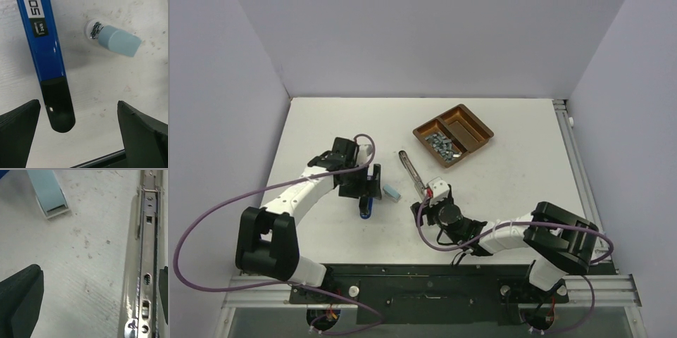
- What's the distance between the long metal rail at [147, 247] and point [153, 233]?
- 0.014 m
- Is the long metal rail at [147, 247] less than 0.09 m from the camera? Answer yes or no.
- no
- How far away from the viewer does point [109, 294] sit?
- 0.211 m
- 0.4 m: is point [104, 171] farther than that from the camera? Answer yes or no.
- no
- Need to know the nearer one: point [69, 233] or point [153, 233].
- point [153, 233]
